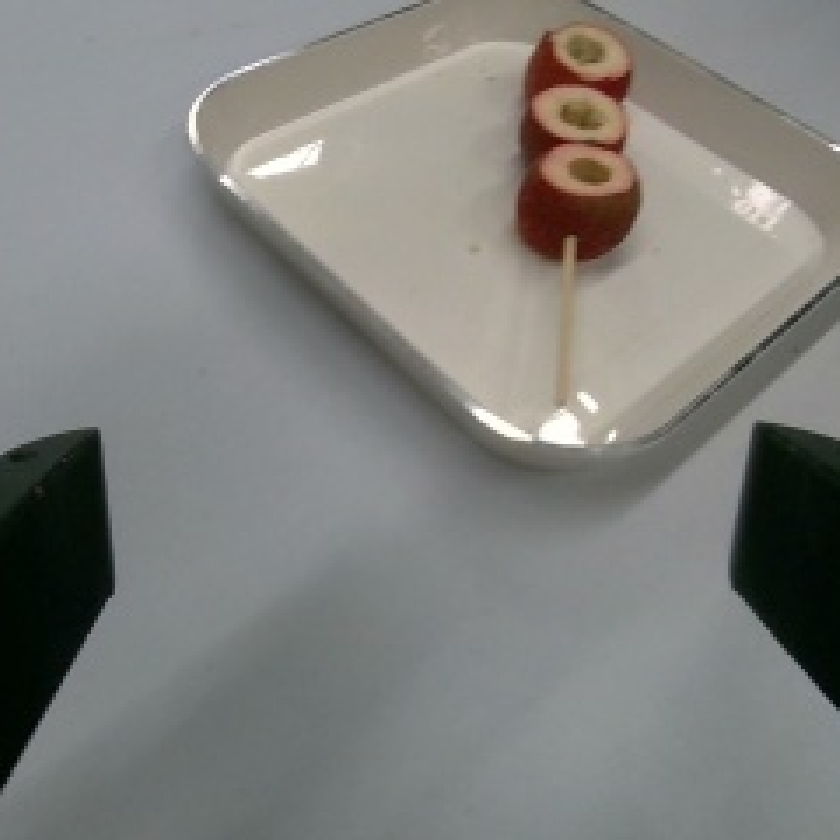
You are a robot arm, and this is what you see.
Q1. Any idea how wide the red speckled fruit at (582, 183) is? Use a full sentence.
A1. From the image, the width of the red speckled fruit at (582, 183) is estimated at 1.2 inches.

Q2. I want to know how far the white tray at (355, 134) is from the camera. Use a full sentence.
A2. The distance between the lens and the white tray at (355, 134) is 8.9 inches.

